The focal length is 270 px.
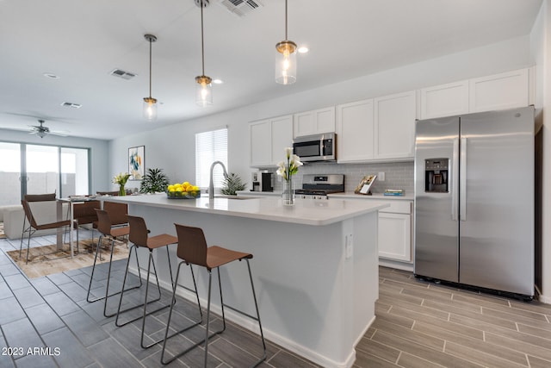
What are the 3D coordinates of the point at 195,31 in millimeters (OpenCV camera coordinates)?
(-831, -1591, 2773)

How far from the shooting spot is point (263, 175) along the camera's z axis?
4.88 meters

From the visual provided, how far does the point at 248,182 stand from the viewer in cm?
555

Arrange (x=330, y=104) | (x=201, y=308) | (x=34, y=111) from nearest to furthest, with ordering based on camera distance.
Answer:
(x=201, y=308), (x=330, y=104), (x=34, y=111)

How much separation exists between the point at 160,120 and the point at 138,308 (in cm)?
550

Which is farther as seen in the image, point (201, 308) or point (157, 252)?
point (157, 252)

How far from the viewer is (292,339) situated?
181cm

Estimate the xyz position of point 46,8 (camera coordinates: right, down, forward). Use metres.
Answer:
(-2.05, -1.58, 2.39)

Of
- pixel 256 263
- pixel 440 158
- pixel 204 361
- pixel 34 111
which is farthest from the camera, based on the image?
pixel 34 111

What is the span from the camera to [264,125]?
16.0ft

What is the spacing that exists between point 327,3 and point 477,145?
202 cm

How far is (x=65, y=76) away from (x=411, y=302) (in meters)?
5.37

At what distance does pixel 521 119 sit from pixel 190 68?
3.82 metres

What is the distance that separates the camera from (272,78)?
4.15m

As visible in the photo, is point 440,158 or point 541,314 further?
point 440,158

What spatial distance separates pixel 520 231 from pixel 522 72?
5.36ft

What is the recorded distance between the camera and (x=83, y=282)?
304cm

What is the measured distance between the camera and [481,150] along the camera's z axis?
8.74ft

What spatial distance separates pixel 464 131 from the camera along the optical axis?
275cm

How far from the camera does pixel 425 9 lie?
2.46 m

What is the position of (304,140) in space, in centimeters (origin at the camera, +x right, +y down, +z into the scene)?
(46, -70, 425)

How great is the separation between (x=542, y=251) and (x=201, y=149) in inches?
241

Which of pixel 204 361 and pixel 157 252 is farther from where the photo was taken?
pixel 157 252
